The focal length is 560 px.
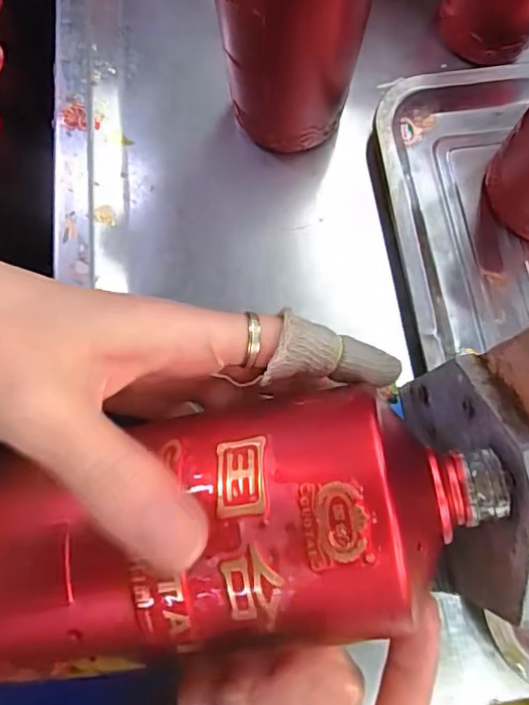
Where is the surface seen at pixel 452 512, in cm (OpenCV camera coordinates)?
(6.6, 5.3, 20.4)

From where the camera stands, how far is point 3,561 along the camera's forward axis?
20.9 centimetres

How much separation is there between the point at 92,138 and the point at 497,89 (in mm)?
273

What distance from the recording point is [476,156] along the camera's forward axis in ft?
1.159

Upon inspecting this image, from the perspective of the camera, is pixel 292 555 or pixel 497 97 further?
pixel 497 97

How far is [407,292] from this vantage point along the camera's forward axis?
327mm

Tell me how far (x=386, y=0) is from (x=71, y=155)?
27.2cm

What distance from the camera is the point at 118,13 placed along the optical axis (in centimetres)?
37.8

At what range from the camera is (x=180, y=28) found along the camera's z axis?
0.380 metres

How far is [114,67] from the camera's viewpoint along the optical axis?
0.368 metres

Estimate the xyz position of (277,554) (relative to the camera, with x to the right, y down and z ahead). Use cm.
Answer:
(0.5, 5.7, 17.8)

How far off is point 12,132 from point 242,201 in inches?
18.50

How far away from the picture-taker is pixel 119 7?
38.0 cm

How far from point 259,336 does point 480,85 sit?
0.869 feet

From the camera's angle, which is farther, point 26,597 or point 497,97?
point 497,97

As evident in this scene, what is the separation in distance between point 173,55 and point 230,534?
33.4cm

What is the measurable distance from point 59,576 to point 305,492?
0.088 metres

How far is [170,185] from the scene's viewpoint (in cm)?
35.9

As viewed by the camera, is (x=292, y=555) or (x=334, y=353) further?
(x=334, y=353)

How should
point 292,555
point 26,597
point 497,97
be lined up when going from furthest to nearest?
point 497,97
point 26,597
point 292,555

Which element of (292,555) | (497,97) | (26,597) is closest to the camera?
(292,555)

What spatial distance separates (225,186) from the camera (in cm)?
36.2

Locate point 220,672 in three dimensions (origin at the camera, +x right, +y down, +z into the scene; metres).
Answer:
(-0.014, 0.107, 0.218)
